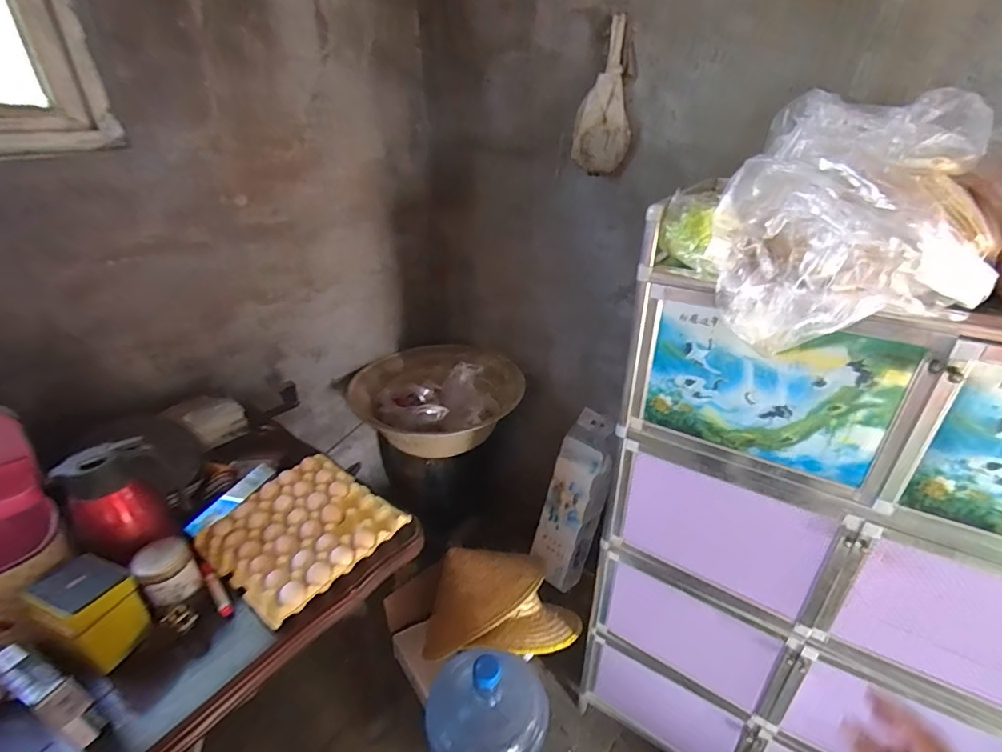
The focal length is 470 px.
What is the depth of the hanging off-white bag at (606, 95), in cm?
117.4
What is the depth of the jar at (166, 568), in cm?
81.3
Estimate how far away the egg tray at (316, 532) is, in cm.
93.1
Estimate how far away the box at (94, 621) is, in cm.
74.9
